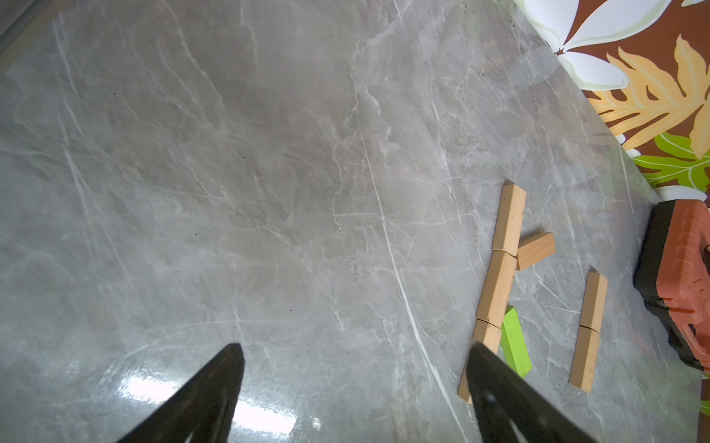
I want the one farther from the camera, pixel 132,329 or pixel 293,91. Pixel 293,91
Distance of pixel 543,257 from the lens? Say it as you would aloud. Three hundred eleven millimetres
Estimate the distance between the camera and pixel 420,124. Say it as you would aloud. Two hundred fifty-seven millimetres
